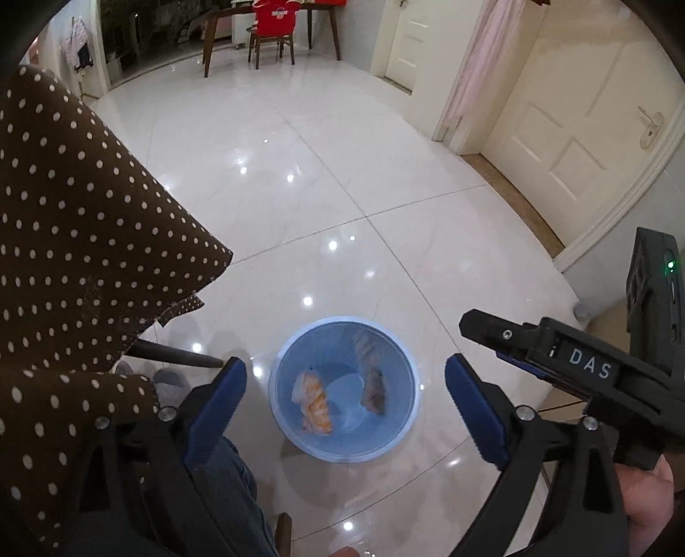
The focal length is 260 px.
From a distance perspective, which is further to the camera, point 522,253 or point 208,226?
point 522,253

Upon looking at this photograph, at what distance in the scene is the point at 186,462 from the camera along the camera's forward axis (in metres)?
0.052

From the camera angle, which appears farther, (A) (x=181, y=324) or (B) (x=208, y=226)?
(B) (x=208, y=226)

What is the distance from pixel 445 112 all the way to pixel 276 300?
4.365ft

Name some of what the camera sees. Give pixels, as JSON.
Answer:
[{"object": "brown dotted tablecloth", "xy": [77, 239]}]

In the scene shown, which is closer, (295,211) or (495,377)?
(495,377)

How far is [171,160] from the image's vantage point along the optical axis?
0.999 m

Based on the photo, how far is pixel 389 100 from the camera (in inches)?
63.69

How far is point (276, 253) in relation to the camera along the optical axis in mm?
817

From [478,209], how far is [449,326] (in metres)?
0.654

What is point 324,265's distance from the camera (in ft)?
2.679

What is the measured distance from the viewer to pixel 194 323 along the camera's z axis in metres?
0.665

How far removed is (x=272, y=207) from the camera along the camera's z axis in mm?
910

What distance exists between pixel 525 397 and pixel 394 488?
532 mm

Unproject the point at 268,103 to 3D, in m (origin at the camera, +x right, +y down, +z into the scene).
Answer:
(-0.497, -1.189, 1.362)

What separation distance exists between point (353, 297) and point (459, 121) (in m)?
1.208

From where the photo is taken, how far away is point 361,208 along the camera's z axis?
96.5 cm

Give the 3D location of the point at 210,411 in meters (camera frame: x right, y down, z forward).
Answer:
(-0.046, 0.042, 0.075)
